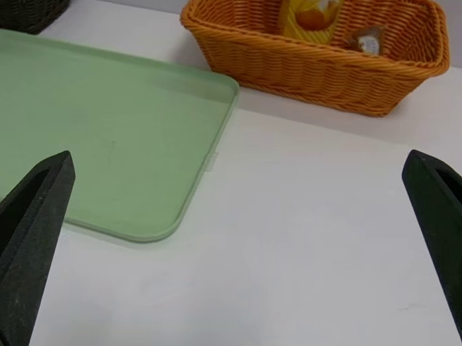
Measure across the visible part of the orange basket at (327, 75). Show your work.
Real size ≈ 28.3 cm
Edge pixels: (181, 18), (448, 65)
Apparent size = sqrt((448 - 181)^2 + (65 - 18)^2) = 271 px
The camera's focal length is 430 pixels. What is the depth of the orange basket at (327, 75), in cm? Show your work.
Distance = focal length * real size / apparent size = 430 * 28.3 / 271 = 44.9 cm
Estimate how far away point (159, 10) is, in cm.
68.6
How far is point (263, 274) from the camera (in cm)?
35.5
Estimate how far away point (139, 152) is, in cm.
44.8
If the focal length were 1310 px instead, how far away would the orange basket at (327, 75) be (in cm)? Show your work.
Distance = focal length * real size / apparent size = 1310 * 28.3 / 271 = 136.8 cm
